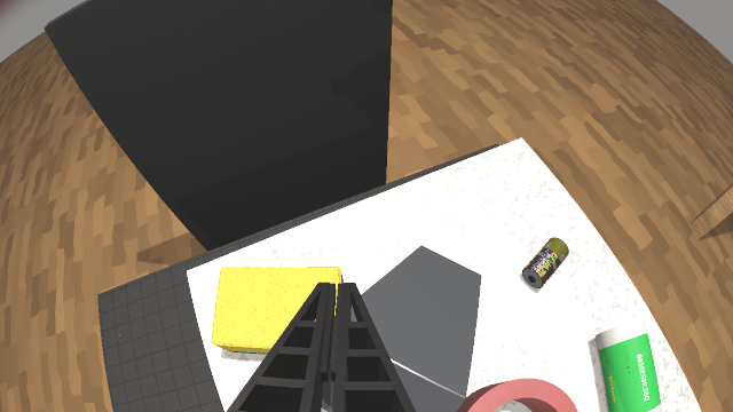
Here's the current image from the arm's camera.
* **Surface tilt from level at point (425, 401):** 39°
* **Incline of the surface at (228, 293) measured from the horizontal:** 0°
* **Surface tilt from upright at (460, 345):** 39°
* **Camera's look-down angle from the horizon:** 58°
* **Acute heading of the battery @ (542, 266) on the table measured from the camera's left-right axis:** 39°
